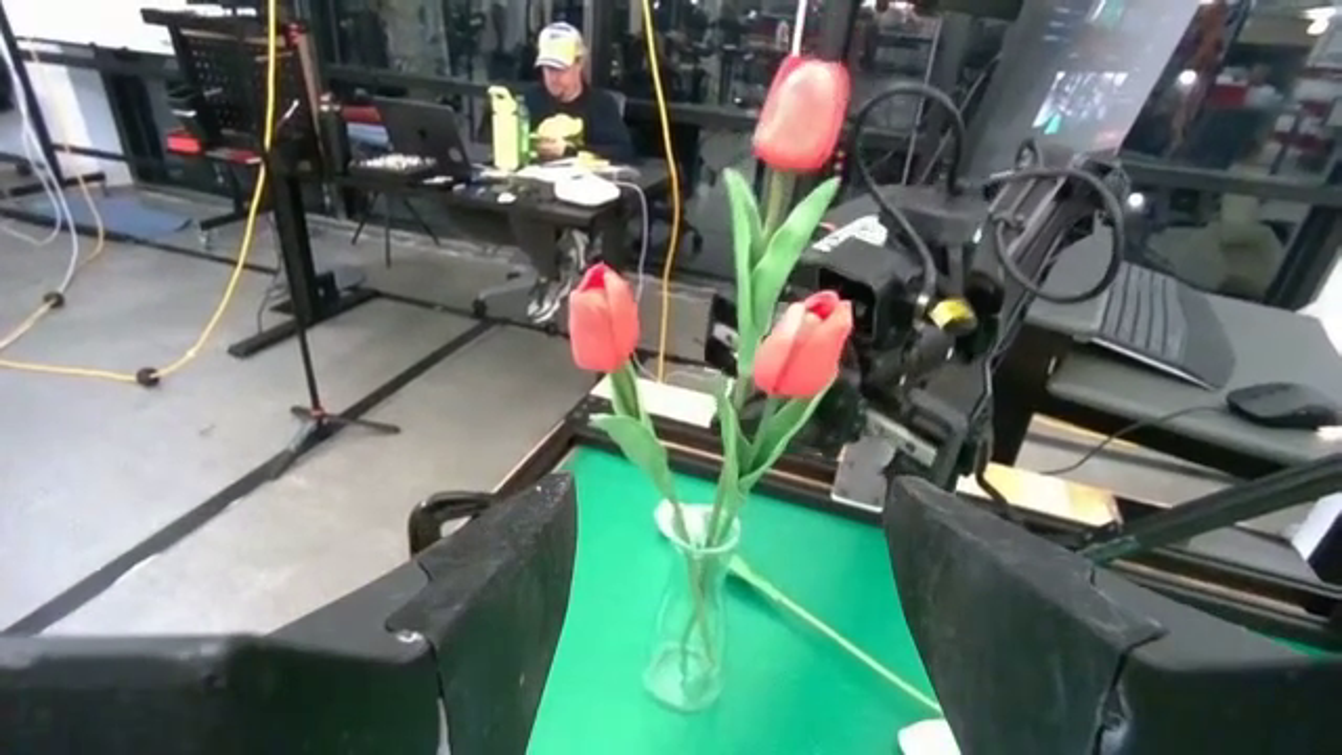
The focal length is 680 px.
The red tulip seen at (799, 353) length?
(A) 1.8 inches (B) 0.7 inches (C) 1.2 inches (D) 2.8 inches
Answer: (A)
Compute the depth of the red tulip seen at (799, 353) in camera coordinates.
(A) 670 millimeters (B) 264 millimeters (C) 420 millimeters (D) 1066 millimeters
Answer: (B)
